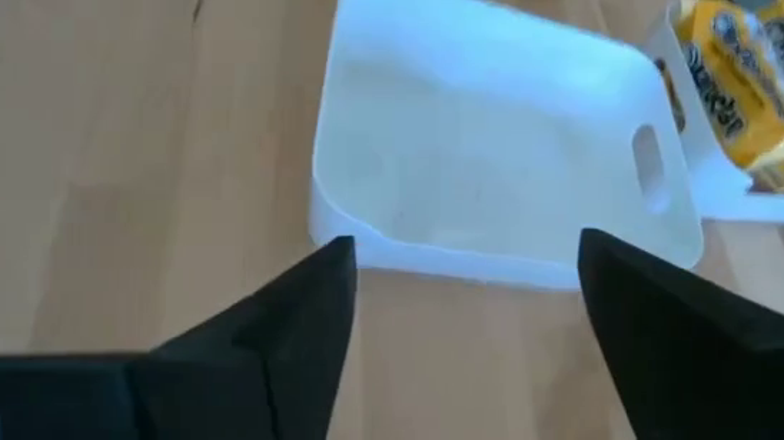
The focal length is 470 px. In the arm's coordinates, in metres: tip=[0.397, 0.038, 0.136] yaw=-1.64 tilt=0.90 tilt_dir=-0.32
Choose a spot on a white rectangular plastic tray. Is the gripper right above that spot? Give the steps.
White rectangular plastic tray: pixel (492, 110)
Going straight down, the gripper lands at: (352, 351)
Offset right in the image ≈ 0.086 m
Offset up in the image ≈ 0.162 m
Image right, in the arm's axes = (cos(yaw), sin(yaw)) = (cos(-1.64), sin(-1.64)) = (-0.069, -0.998)
Image up, in the arm's axes = (-sin(yaw), cos(yaw)) = (0.998, -0.069)
Move = offset right × image right + offset up × image up = 0.086 × (-0.069, -0.998) + 0.162 × (0.998, -0.069) = (0.156, -0.097) m
Goal = tip + move = (0.397, 0.038) + (0.156, -0.097) = (0.553, -0.059) m
Distance to move = √(0.156² + (-0.097)²) = 0.184 m
Lined up (within 0.02 m)? 0.184 ≥ 0.02, so no
